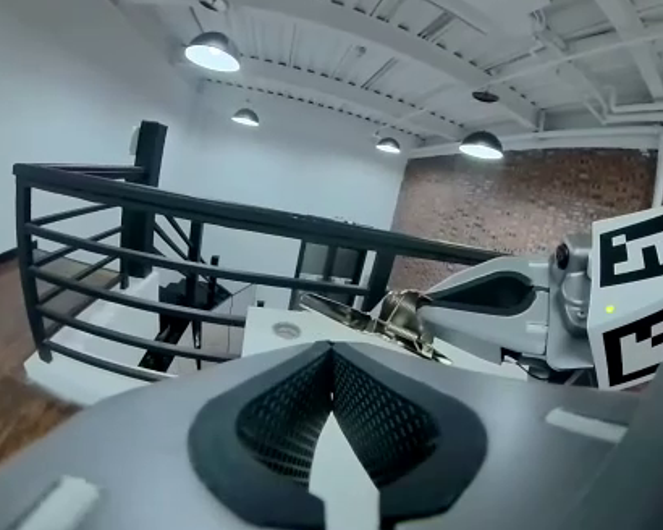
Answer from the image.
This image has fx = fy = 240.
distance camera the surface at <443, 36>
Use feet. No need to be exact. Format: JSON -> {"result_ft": 6}
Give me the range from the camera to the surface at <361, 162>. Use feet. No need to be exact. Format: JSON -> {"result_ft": 20}
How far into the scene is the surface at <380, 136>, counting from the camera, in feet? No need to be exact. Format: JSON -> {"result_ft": 20}
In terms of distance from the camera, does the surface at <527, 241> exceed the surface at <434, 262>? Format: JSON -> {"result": false}
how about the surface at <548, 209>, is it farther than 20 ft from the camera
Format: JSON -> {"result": false}
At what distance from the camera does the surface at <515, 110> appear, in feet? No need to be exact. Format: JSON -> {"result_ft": 8}
